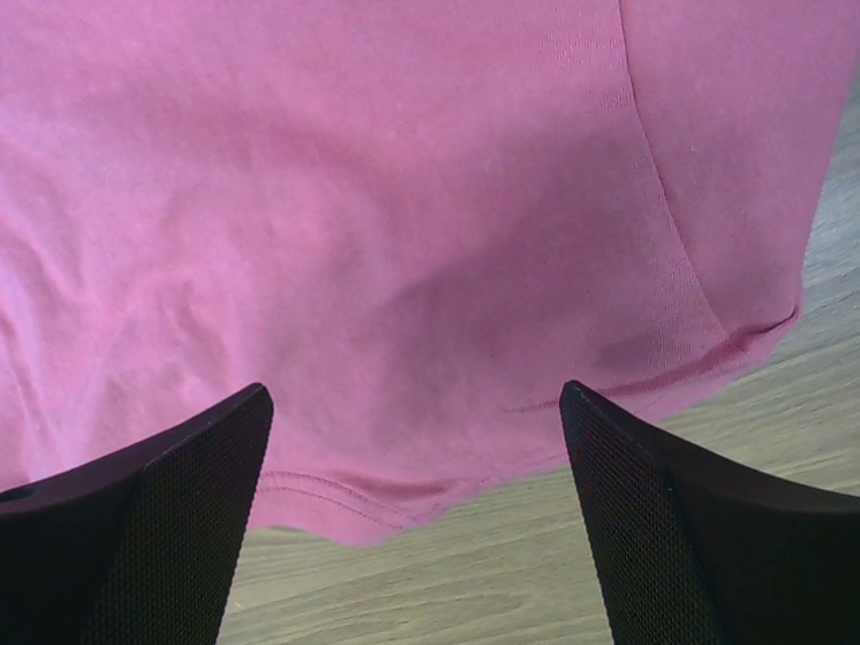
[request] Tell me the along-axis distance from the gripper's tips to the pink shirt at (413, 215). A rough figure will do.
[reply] roughly 0.06 m
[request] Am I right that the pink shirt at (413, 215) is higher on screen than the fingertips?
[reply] yes
